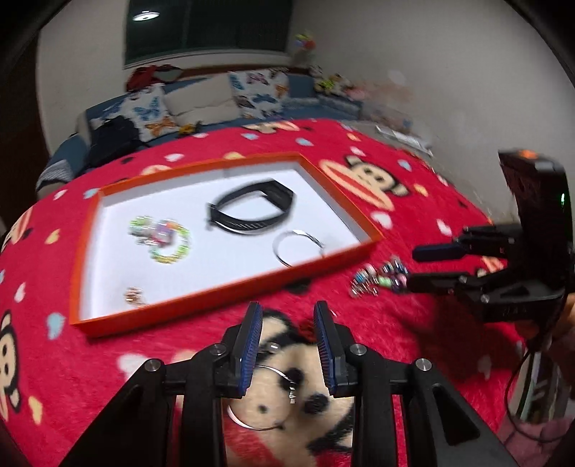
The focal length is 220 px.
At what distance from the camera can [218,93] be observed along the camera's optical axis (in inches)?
53.40

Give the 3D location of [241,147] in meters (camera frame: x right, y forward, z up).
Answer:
(-0.085, 0.367, 0.187)

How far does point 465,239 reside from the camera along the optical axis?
0.163 meters

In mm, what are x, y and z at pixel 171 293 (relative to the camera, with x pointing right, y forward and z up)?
(-100, 168, -37)

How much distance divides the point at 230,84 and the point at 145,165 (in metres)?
1.607

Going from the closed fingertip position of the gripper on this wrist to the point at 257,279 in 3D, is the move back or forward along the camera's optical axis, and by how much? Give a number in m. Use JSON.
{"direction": "forward", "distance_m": 0.030}

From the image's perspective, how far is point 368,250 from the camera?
22.0 cm

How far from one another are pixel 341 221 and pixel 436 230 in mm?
164

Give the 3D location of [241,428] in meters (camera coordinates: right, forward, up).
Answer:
(-0.031, 0.109, -0.119)

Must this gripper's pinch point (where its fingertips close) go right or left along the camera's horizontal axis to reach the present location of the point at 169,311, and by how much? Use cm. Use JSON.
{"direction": "left", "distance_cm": 8.7}

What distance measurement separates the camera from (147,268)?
0.177 meters

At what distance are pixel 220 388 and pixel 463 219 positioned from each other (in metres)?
0.455

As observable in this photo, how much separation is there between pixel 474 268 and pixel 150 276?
407mm

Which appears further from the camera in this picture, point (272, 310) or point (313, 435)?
point (272, 310)

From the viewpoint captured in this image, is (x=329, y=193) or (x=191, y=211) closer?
(x=191, y=211)

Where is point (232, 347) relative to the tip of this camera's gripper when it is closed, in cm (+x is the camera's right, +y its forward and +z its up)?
(-2.2, -4.9, -0.5)

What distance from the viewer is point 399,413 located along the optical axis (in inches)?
4.69

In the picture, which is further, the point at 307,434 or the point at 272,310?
the point at 272,310

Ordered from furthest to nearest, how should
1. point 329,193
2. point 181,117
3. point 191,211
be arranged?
1. point 181,117
2. point 329,193
3. point 191,211

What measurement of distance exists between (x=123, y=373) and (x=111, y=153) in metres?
1.311

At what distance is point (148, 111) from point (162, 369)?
1.726 metres

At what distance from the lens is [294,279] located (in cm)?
19.1

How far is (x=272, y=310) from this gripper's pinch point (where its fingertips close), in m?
0.048

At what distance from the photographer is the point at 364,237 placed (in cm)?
23.7

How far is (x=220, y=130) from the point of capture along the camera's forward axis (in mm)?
423

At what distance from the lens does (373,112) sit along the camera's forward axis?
5.296ft

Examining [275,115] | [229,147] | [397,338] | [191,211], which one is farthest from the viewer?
[275,115]
